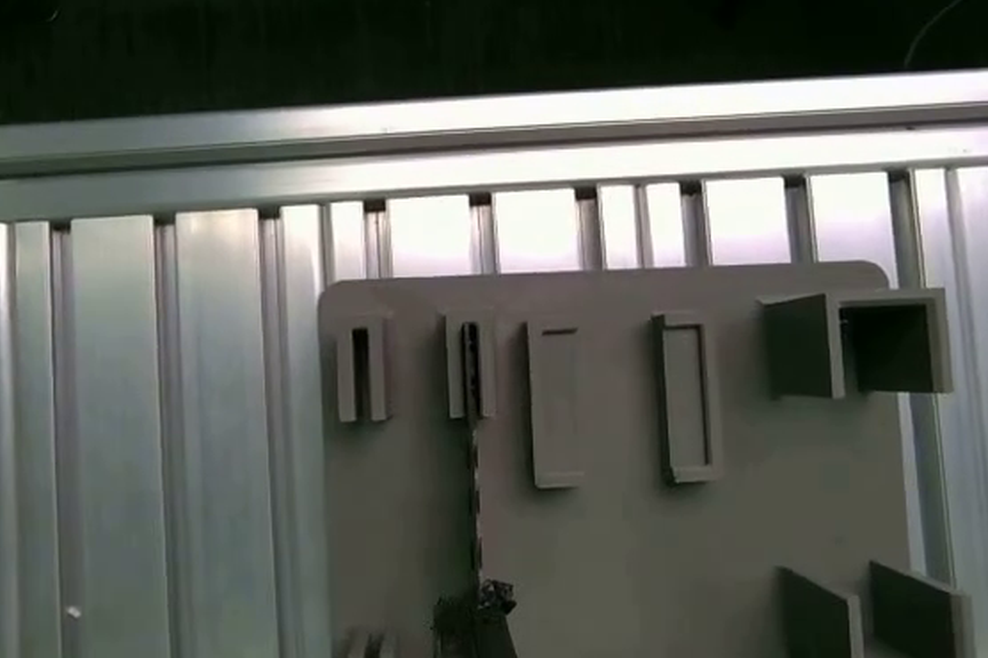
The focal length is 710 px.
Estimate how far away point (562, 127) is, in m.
0.261
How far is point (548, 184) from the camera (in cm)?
26.3
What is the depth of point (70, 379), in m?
0.258
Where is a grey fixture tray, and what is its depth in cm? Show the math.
Location: (690, 434)
Edges: (329, 524), (904, 503)
Size in pixels = √((904 − 329)² + (524 − 503)²) = 575 px
Real size ≈ 20.5 cm
Distance = focal length × real size / size in pixels = 710 × 20.5 / 575 = 25.3 cm
